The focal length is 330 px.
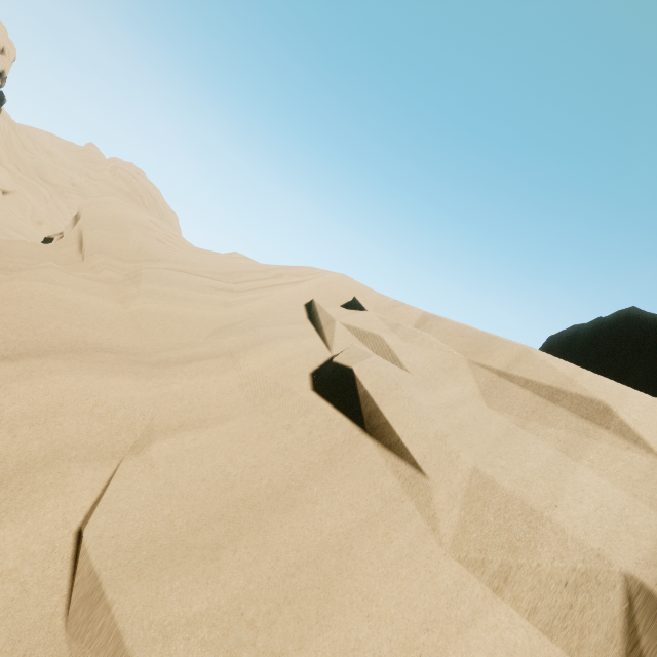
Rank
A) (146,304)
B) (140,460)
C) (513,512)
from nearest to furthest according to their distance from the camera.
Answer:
(513,512)
(140,460)
(146,304)

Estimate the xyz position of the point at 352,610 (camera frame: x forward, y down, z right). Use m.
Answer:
(1.61, 1.38, 0.12)

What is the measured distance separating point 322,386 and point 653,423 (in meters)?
2.25

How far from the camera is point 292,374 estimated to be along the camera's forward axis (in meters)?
3.08

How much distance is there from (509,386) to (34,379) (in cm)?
374

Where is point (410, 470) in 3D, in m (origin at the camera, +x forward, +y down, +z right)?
(2.15, 0.93, 0.53)

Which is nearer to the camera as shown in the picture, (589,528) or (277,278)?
(589,528)

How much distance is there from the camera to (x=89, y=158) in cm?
4838

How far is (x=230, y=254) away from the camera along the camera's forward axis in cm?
798

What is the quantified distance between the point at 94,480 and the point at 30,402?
839 mm

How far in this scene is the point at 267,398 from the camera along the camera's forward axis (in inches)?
115

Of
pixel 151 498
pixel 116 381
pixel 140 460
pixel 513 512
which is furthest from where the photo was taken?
pixel 116 381

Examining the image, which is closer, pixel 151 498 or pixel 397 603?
pixel 397 603

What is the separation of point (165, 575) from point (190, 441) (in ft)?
3.03

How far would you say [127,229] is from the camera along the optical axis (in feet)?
20.6

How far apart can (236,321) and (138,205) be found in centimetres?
5521

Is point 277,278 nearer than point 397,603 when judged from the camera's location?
No

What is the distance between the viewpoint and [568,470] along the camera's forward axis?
1957 millimetres

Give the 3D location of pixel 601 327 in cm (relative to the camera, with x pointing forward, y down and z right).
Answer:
(1362, -2, 1130)

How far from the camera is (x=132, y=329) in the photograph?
11.8ft

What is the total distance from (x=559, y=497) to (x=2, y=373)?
12.7ft

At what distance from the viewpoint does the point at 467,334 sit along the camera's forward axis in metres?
3.50

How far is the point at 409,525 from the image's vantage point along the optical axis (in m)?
1.94
